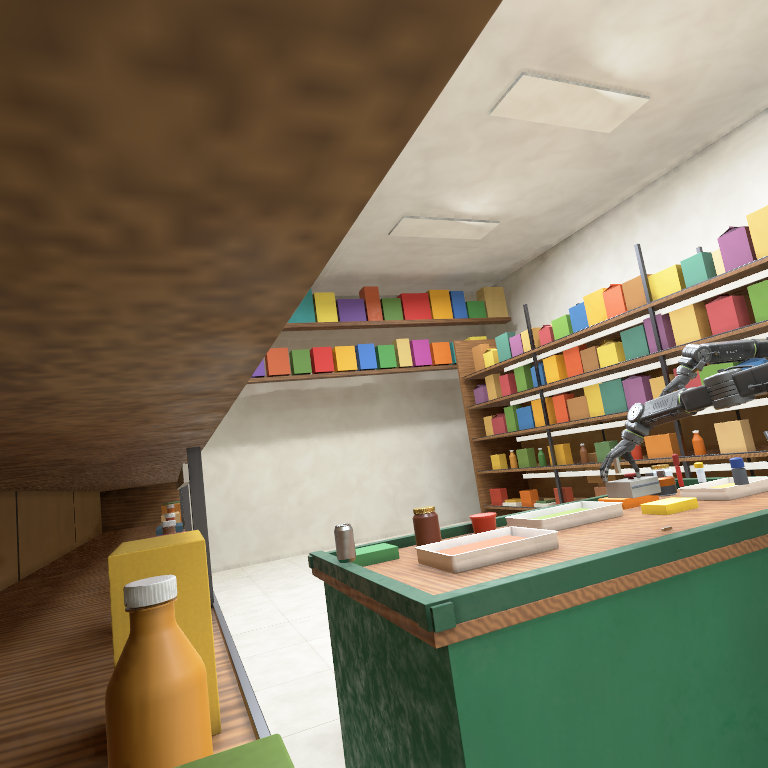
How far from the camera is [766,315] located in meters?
3.590

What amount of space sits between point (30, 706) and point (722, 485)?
2654 millimetres

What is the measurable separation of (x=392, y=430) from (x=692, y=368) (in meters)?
6.490

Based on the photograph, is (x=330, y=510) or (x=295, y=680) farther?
(x=330, y=510)

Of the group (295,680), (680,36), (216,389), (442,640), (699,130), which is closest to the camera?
(216,389)

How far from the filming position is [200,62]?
0.448 ft

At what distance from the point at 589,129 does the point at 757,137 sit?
1659 mm

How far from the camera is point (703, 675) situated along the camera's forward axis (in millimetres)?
1316

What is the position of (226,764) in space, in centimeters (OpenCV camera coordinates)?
(-6.3, 15.2, 20.8)

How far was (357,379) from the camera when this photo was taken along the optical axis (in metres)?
8.098

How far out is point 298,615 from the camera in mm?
4182

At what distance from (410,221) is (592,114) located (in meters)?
2.163

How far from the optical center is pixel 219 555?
22.623ft

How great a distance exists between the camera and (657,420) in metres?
1.537

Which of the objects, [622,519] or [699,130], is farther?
[699,130]

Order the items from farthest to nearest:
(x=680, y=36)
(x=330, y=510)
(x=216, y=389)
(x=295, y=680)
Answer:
(x=330, y=510) > (x=680, y=36) > (x=295, y=680) > (x=216, y=389)

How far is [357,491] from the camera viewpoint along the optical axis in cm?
775.6

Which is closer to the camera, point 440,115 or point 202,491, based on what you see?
point 202,491

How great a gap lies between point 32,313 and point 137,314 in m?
0.054

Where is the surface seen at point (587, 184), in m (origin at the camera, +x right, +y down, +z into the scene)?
(2.246, -2.201, 5.737)

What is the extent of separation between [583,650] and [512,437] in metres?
6.327

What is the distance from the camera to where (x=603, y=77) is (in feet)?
13.248

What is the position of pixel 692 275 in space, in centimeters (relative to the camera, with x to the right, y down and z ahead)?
(241.7, -85.0, 407.3)
